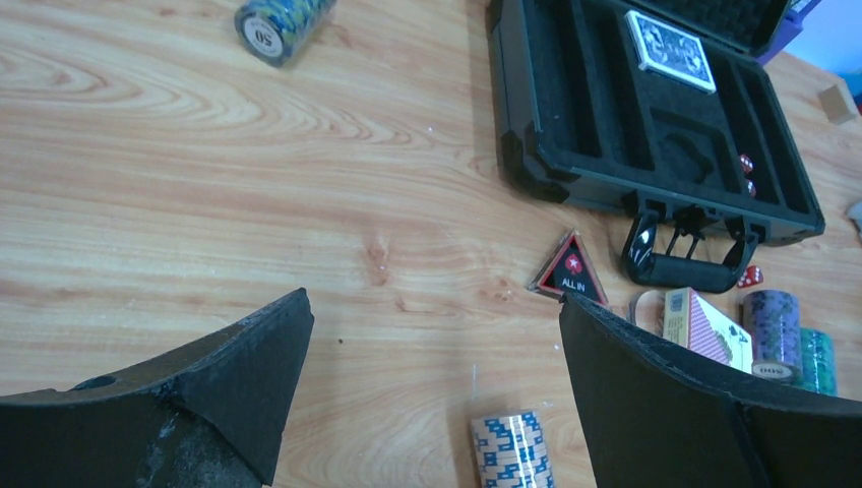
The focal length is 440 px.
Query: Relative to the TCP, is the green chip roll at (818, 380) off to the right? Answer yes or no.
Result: Yes
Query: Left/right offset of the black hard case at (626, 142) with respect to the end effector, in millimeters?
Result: 156 millimeters to the right
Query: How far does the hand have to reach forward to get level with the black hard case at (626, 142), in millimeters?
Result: Around 214 millimeters
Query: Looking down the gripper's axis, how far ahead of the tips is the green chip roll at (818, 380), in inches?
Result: Around 2.4 inches
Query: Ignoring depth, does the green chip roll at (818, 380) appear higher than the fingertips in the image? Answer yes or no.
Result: No
